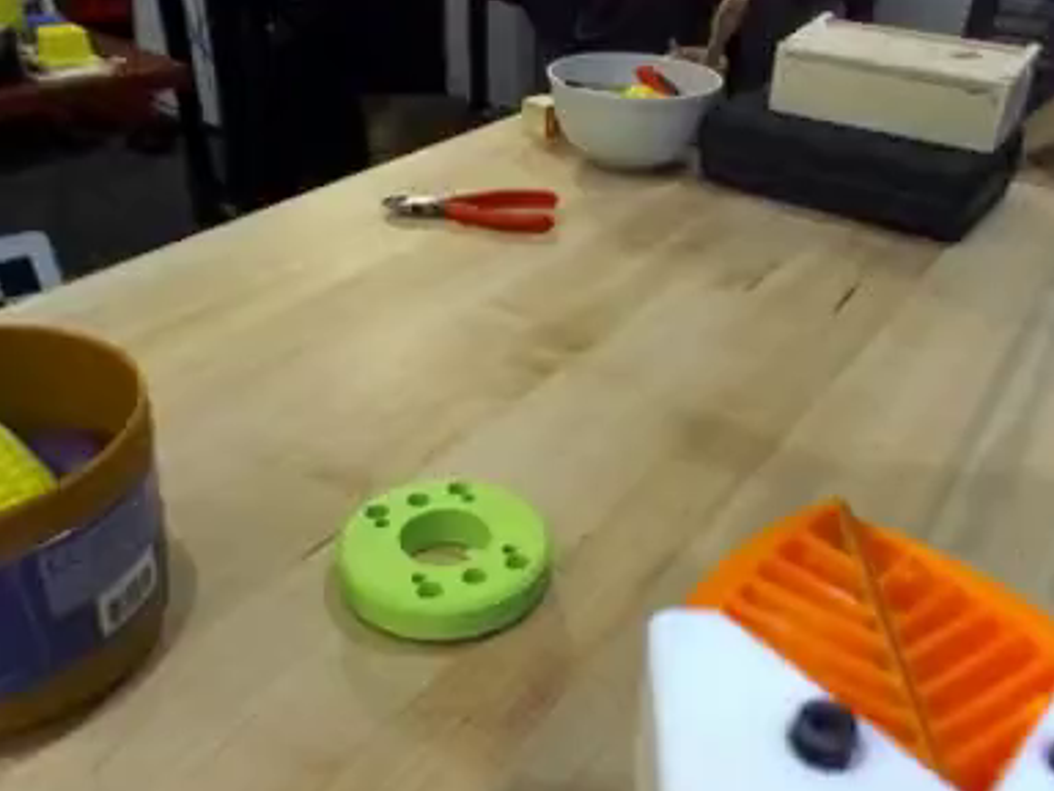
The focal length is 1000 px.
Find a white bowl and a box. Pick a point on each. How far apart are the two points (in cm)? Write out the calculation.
White bowl: pixel (635, 108), depth ≈ 80.5 cm
Box: pixel (898, 86), depth ≈ 77.4 cm
Gap across the image ≈ 20.3 cm
Depth gap = 80.5 - 77.4 = 3.1 cm
Straight-line distance = √(gap across the image² + depth gap²) = √(20.3² + 3.1²) = 20.5 cm
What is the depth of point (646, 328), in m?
0.632
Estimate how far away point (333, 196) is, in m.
0.786
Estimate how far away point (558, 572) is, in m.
0.436
